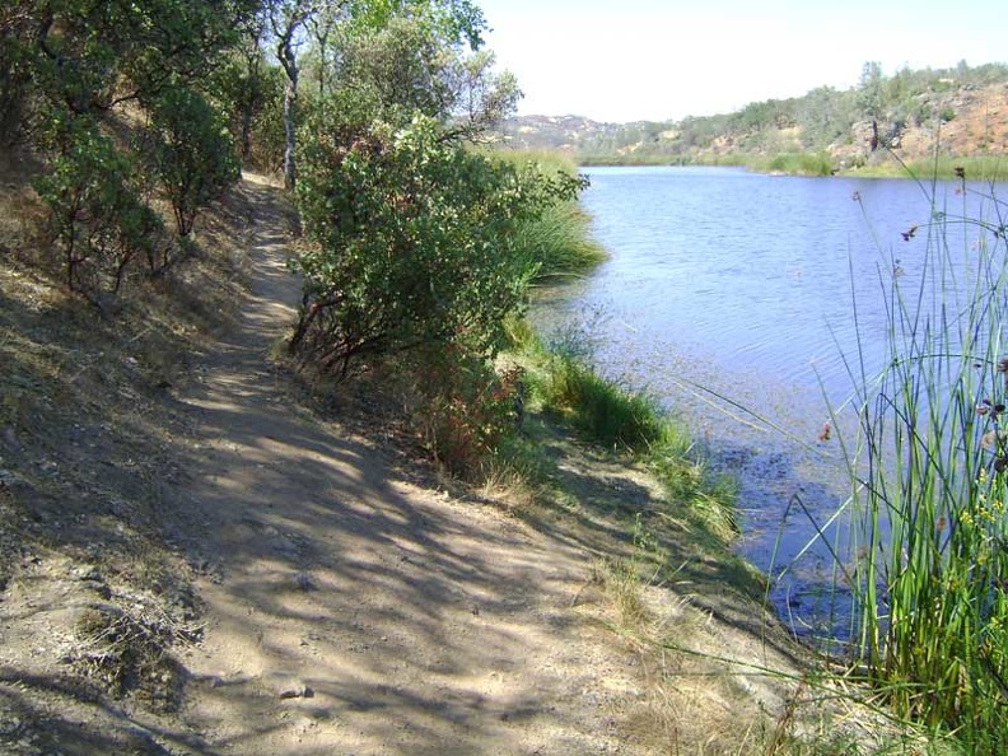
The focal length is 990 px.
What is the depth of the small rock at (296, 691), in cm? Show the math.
Endpoints: (277, 694), (314, 692)
Actual size ≈ 12.9 cm
Apparent size = √((314 - 277)² + (694 - 692)²) = 37 px
Distance from the camera = focal length · actual size / apparent size = 990 · 12.9 / 37 = 345.2 cm
